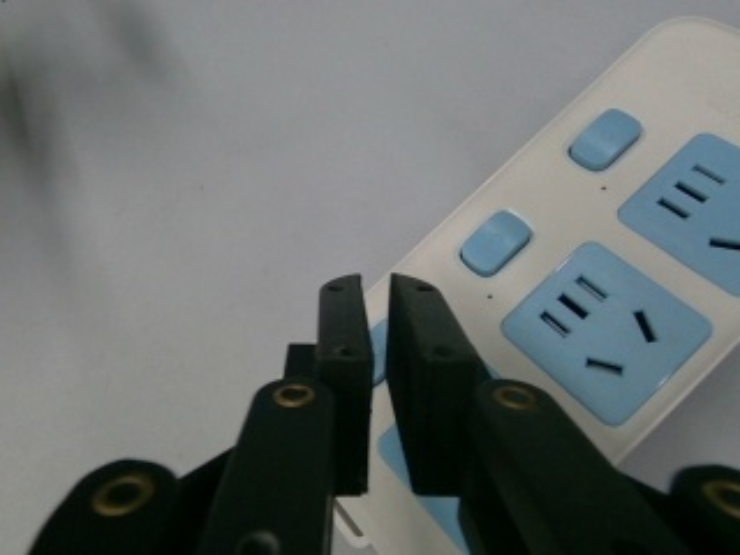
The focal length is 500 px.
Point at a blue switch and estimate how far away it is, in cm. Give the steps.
Pixel: (611, 132)
Edge pixels: (581, 164), (628, 116)
Size in the image = √((628 − 581)² + (164 − 116)²) = 67 px
Actual size ≈ 1.8 cm
Depth = focal length × actual size ÷ size in the image = 500 × 1.8 ÷ 67 = 13.4 cm
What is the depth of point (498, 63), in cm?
19.0
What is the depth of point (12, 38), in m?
0.296
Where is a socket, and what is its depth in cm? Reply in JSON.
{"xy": [720, 209], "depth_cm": 12.1}
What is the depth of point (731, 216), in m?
0.120
